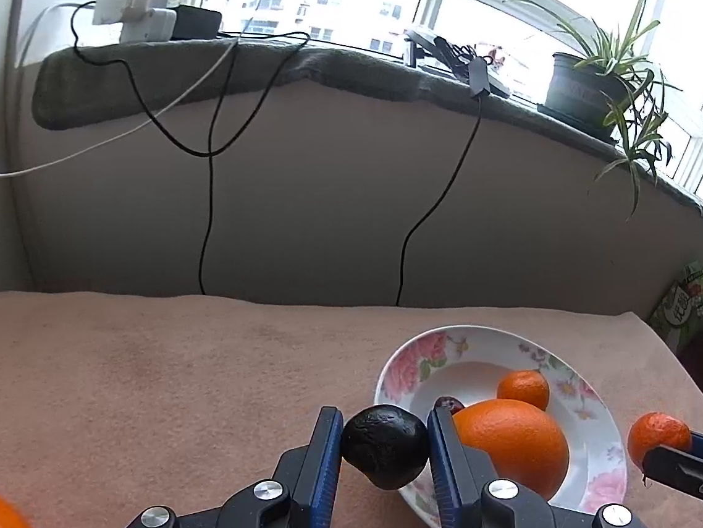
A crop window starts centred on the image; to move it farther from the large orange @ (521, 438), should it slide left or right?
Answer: left
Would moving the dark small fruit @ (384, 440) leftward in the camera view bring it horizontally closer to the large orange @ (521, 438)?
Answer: no
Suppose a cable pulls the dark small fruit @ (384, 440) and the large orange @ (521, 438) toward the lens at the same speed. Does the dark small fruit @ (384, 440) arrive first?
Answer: yes
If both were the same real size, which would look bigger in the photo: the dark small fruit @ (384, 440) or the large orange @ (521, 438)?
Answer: the dark small fruit
